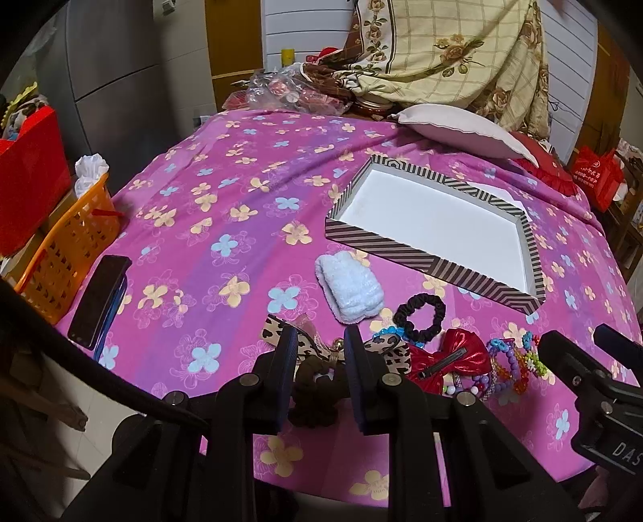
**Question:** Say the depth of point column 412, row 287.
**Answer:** It's roughly 29.3 centimetres from the lens.

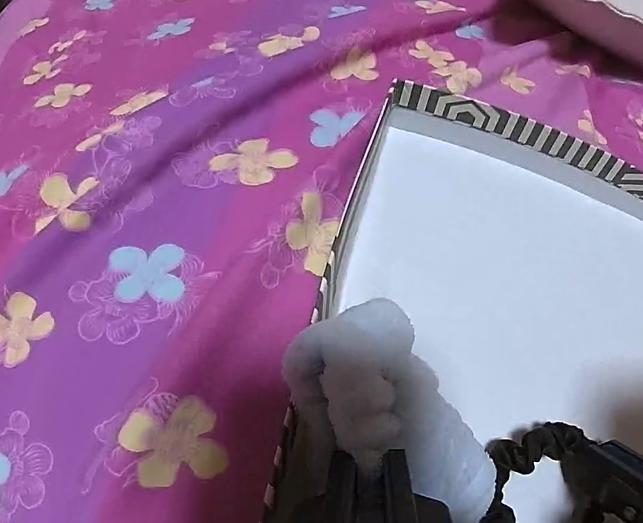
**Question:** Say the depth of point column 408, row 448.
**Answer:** It's roughly 11.2 centimetres from the lens.

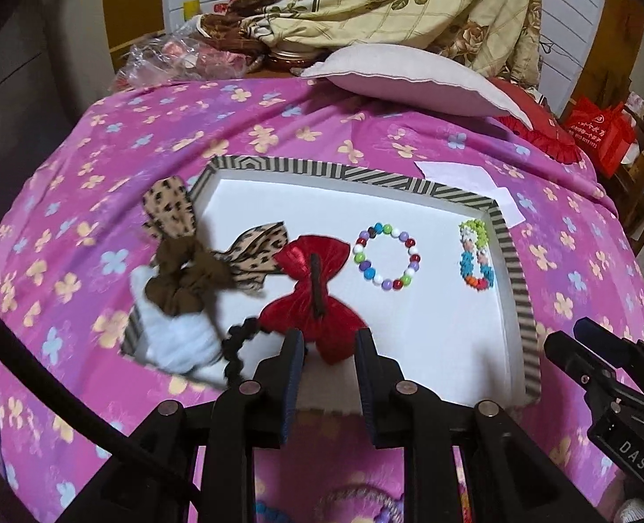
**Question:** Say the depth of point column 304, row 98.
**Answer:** It's roughly 42.7 centimetres from the lens.

